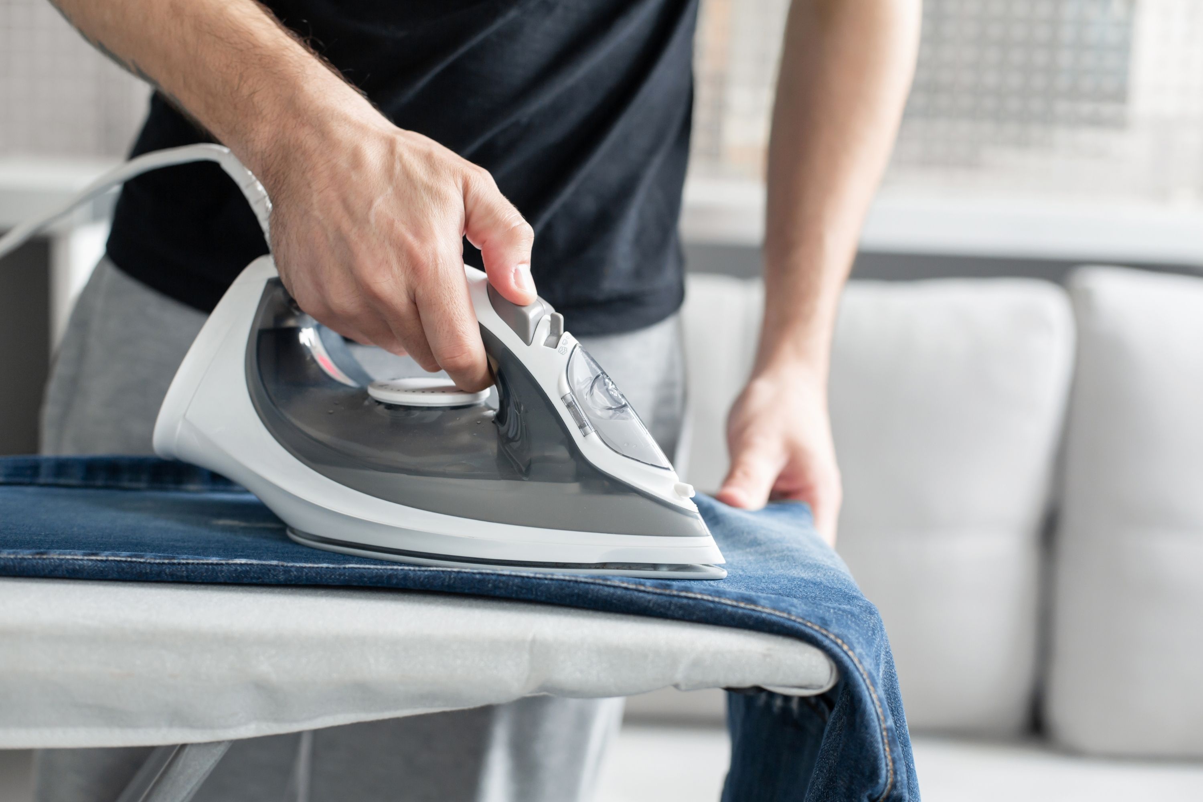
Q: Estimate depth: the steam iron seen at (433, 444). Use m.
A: 0.74 meters
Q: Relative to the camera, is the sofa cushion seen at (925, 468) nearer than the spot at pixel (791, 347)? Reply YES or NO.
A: NO
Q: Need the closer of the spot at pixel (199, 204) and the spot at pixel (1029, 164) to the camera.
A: the spot at pixel (199, 204)
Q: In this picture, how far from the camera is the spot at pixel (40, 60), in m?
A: 1.73 meters
